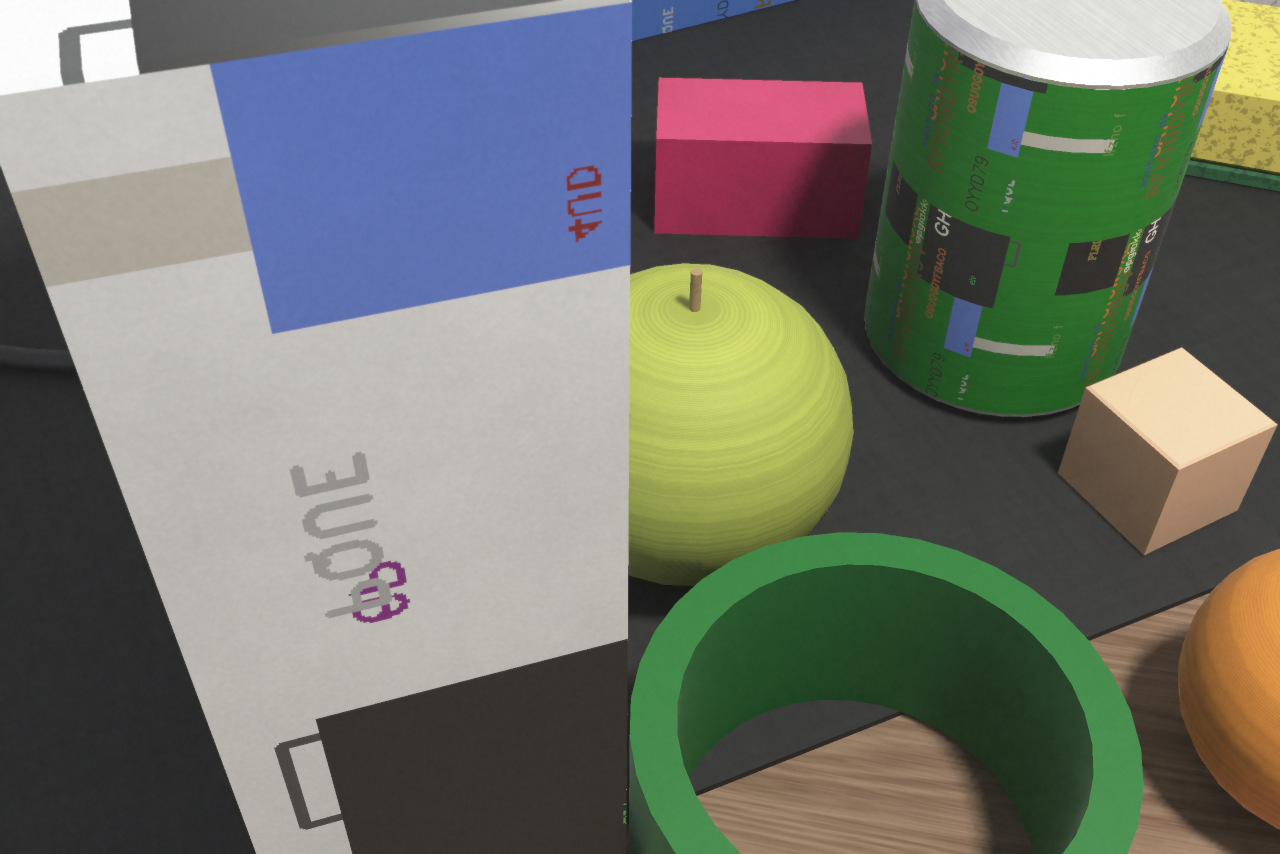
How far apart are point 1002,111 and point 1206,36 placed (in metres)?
0.048

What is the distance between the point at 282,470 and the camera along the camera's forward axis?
16.0cm

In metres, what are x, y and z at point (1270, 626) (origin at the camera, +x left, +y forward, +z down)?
(-0.124, 0.271, 0.039)

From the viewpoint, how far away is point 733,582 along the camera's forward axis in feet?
0.912

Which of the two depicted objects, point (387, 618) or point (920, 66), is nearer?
point (387, 618)

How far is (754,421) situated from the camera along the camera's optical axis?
0.293 meters

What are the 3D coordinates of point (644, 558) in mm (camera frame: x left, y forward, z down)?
(-1, 307, 29)

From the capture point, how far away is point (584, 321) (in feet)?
0.521

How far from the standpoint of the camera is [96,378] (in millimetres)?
143

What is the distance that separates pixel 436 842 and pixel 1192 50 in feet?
0.771

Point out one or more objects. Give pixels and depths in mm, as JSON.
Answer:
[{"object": "block", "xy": [761, 158], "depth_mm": 420}]

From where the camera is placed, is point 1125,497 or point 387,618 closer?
point 387,618

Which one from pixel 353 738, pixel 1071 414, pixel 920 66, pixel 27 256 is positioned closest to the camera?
pixel 353 738

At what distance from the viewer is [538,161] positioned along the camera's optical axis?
14.2 cm

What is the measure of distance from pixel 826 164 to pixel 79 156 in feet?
1.047

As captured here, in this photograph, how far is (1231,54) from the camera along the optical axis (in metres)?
0.456

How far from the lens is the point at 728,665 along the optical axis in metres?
0.288

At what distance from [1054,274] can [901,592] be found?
104mm
